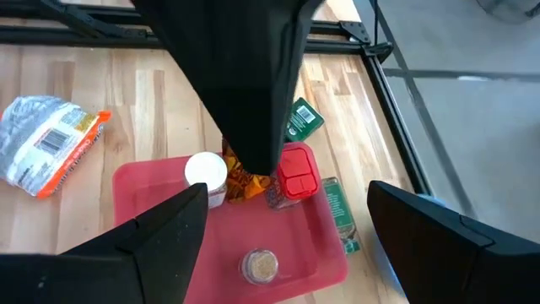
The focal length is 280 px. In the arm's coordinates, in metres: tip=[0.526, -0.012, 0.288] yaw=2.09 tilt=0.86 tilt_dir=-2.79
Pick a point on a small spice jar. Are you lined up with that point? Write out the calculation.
Small spice jar: pixel (205, 170)
Going straight down, the gripper lands at: (234, 264)
Gap right in the image ≈ -0.045 m
Gap up in the image ≈ 0.081 m
Image right, in the arm's axes = (cos(yaw), sin(yaw)) = (cos(2.09), sin(2.09)) = (-0.496, 0.868)
Image up, in the arm's axes = (-sin(yaw), cos(yaw)) = (-0.868, -0.496)
Move = gap right × image right + gap up × image up = -0.045 × (-0.496, 0.868) + 0.081 × (-0.868, -0.496) = (-0.048, -0.079) m
Goal = tip + move = (0.526, -0.012) + (-0.048, -0.079) = (0.478, -0.091) m
Length of the move = √((-0.048)² + (-0.079)²) = 0.092 m
Lined up (within 0.02 m)? 0.092 ≥ 0.02, so no
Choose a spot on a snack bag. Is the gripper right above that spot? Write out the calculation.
Snack bag: pixel (49, 131)
Going straight down, the gripper lands at: (234, 264)
Gap right in the image ≈ -0.240 m
Gap up in the image ≈ 0.140 m
Image right, in the arm's axes = (cos(yaw), sin(yaw)) = (cos(2.09), sin(2.09)) = (-0.496, 0.868)
Image up, in the arm's axes = (-sin(yaw), cos(yaw)) = (-0.868, -0.496)
Move = gap right × image right + gap up × image up = -0.240 × (-0.496, 0.868) + 0.140 × (-0.868, -0.496) = (-0.002, -0.278) m
Goal = tip + move = (0.526, -0.012) + (-0.002, -0.278) = (0.524, -0.290) m
Length of the move = √((-0.002)² + (-0.278)²) = 0.278 m
Lined up (within 0.02 m)? 0.278 ≥ 0.02, so no
